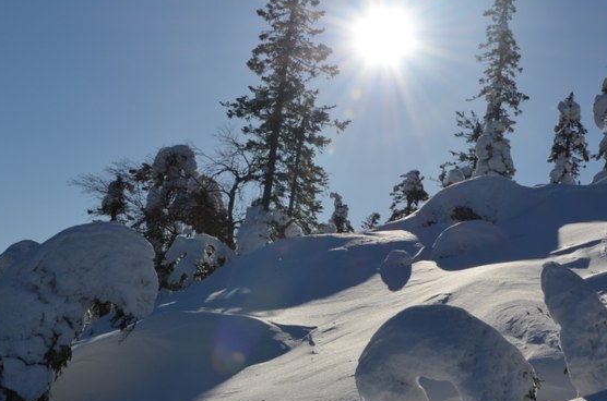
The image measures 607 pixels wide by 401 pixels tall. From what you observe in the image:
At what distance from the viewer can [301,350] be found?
1102 centimetres

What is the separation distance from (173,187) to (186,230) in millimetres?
2876

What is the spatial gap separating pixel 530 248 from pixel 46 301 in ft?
40.3

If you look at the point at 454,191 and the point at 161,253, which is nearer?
the point at 454,191

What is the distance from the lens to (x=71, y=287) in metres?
10.1

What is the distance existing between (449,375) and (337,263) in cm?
1229

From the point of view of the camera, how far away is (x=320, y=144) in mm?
30952

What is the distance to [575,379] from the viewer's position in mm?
5479

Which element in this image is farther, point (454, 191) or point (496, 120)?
point (496, 120)

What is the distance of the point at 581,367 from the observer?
17.8ft

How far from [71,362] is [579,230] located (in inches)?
527

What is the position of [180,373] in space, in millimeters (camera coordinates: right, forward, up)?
(-2367, 10790, -3331)

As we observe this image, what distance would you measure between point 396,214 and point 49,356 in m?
31.8

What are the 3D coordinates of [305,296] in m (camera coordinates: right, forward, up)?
(0.04, 15.62, -2.66)

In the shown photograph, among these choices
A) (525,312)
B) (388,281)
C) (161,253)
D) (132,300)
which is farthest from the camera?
(161,253)

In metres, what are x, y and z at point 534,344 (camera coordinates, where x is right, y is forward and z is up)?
(2.96, 7.33, -1.86)

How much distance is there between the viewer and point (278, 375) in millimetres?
9494

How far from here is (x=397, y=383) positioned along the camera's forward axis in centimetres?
521

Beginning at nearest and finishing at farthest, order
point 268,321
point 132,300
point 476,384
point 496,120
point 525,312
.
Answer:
point 476,384 < point 525,312 < point 132,300 < point 268,321 < point 496,120

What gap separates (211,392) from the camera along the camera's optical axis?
9593 millimetres

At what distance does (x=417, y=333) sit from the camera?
5186 millimetres

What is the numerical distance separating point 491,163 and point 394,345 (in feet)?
99.8

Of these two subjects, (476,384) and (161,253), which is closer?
(476,384)
